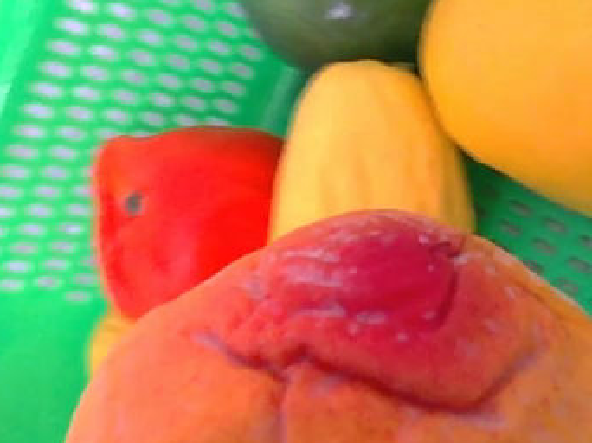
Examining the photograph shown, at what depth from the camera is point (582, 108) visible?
0.443 ft

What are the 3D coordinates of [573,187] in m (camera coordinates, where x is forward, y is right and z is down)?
(0.144, 0.061, -0.007)

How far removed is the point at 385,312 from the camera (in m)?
0.07

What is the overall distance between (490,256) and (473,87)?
0.275 feet

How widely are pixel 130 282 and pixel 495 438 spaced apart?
0.16 metres

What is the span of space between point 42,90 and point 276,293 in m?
0.17

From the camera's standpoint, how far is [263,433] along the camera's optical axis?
0.07m

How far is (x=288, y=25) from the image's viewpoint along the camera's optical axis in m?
0.20

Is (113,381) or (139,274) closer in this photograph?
(113,381)

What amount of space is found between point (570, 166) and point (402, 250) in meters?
0.08

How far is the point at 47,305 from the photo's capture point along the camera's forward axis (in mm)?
251

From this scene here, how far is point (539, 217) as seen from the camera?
7.59 inches

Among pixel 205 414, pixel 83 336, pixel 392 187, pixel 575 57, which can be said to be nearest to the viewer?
pixel 205 414

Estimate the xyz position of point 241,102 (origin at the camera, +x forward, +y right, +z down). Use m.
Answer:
(0.262, -0.020, -0.045)

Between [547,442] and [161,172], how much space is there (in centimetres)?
15.7

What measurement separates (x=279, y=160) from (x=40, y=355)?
11.6 cm

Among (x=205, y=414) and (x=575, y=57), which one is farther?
(x=575, y=57)

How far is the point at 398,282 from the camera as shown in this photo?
2.97 inches

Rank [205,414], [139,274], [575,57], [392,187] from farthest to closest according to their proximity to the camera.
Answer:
[139,274]
[392,187]
[575,57]
[205,414]

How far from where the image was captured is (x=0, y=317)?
242mm

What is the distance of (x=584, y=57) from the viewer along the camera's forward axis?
0.13 meters

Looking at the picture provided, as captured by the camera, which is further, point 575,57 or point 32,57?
point 32,57

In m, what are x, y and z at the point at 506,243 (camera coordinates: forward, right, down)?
(0.198, 0.063, 0.006)
